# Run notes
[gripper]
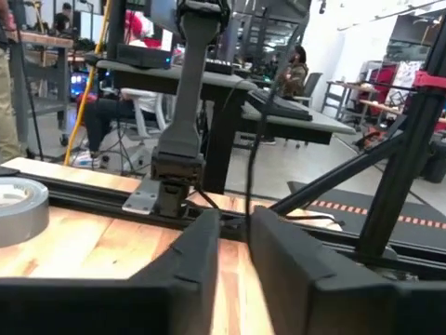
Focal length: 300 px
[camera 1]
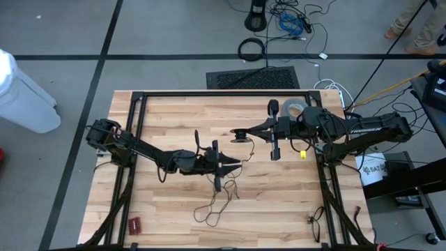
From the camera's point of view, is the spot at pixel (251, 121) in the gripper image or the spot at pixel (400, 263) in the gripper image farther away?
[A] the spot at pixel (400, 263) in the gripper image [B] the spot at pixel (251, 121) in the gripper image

B

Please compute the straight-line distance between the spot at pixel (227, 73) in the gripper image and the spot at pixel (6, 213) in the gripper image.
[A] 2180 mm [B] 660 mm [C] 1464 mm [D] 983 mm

D

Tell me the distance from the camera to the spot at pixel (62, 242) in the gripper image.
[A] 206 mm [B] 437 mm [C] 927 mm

B

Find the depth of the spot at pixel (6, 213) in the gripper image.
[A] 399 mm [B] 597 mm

A

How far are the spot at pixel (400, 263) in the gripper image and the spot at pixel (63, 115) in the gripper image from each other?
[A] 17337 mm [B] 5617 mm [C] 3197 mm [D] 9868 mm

C

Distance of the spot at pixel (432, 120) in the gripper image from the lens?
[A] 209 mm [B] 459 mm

B

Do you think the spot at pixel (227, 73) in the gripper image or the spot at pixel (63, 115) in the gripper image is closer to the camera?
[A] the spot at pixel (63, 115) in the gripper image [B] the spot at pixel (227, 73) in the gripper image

B

